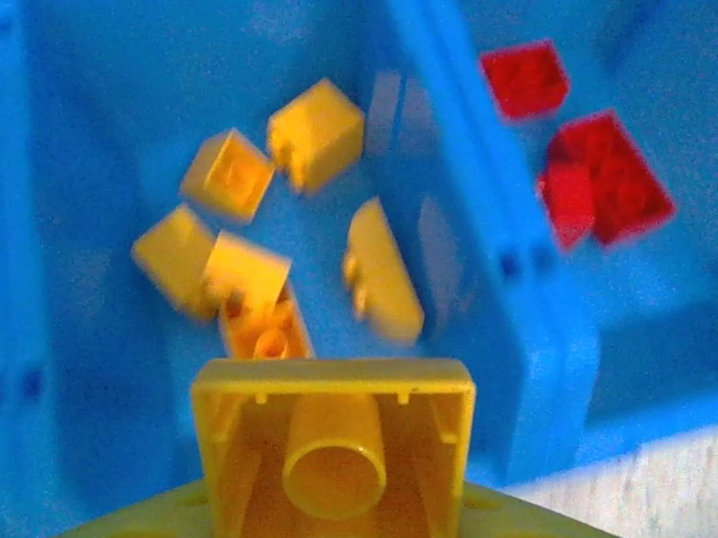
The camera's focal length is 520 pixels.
In the real world, how wide is the yellow lego at [316, 135] (millimetres)? Tell me briefly. Answer: The yellow lego at [316, 135] is roughly 51 millimeters across.
Please report the distance between the lens and the yellow lego at [316, 135]. Report lengths in millimetres. Tell me briefly. Answer: Seen from the camera, the yellow lego at [316, 135] lies at a depth of 258 millimeters.
